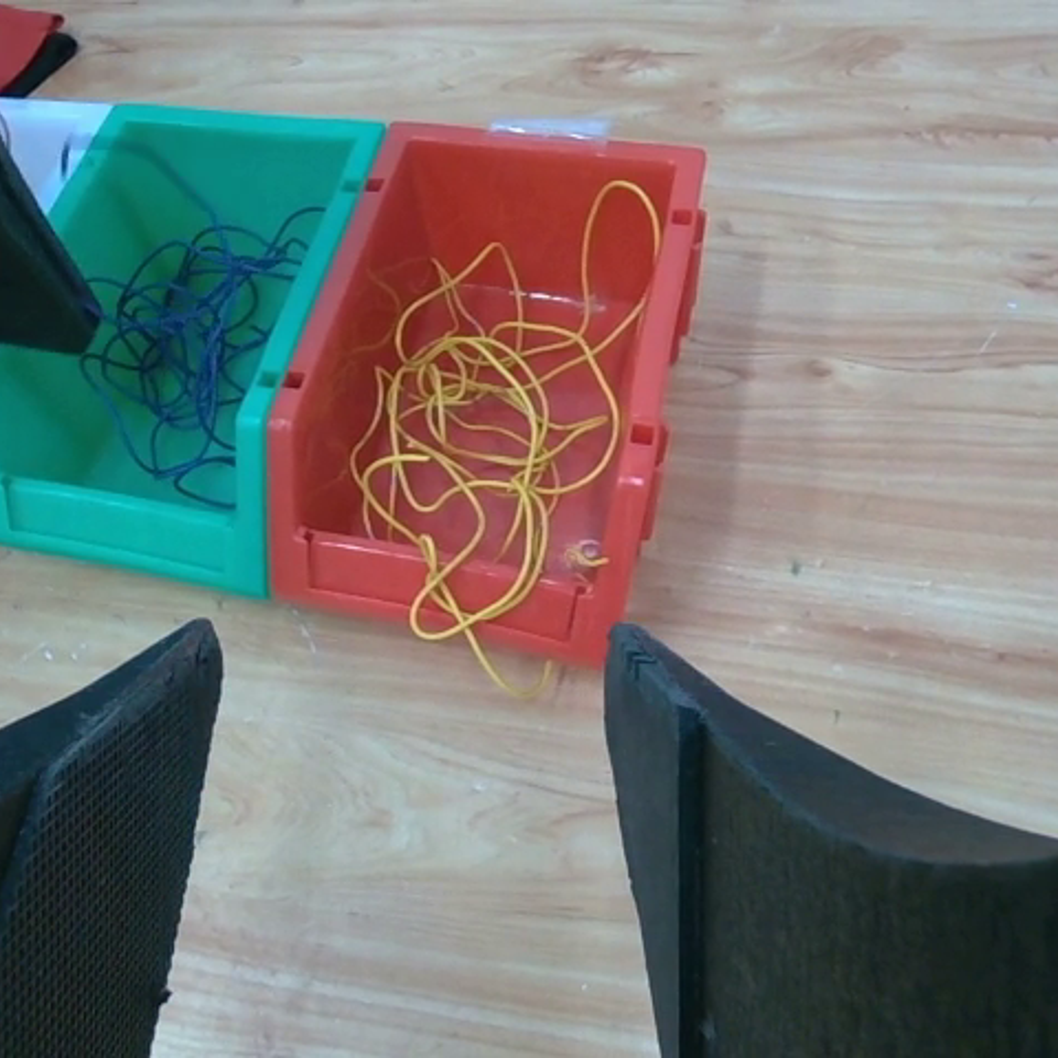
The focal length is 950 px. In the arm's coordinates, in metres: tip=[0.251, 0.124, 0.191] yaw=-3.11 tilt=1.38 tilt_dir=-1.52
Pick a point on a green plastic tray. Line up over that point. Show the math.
Green plastic tray: pixel (67, 501)
Going straight down, the gripper lands at: (513, 859)
Offset right in the image: about -0.154 m
Offset up in the image: about 0.120 m
Image right, in the arm's axes = (cos(yaw), sin(yaw)) = (cos(-3.11), sin(-3.11)) = (-1.000, -0.032)
Image up, in the arm's axes = (-sin(yaw), cos(yaw)) = (0.032, -1.000)
Move = offset right * image right + offset up * image up = -0.154 * (-1.000, -0.032) + 0.120 * (0.032, -1.000) = (0.158, -0.115) m
Goal = tip + move = (0.251, 0.124) + (0.158, -0.115) = (0.409, 0.009) m
Length of the move = sqrt(0.158^2 + (-0.115)^2) = 0.195 m
Already lined up (within 0.02 m)? 0.195 >= 0.02, so no
